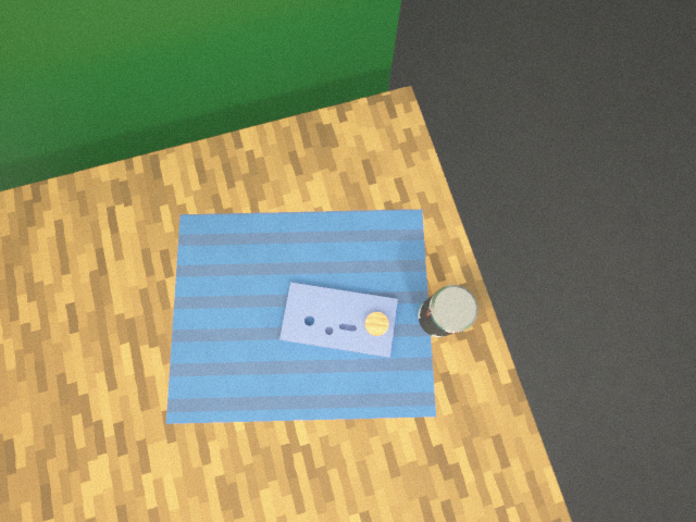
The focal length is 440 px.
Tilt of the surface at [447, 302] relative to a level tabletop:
0°
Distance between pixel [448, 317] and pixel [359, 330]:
163 mm
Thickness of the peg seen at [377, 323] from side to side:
38 mm
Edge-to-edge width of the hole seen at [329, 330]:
13 mm
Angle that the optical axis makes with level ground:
77°
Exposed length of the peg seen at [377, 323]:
9 mm
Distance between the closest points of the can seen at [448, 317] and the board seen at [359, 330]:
37 mm
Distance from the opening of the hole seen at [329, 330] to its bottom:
11 mm
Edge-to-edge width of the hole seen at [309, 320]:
17 mm
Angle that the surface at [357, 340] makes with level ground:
0°
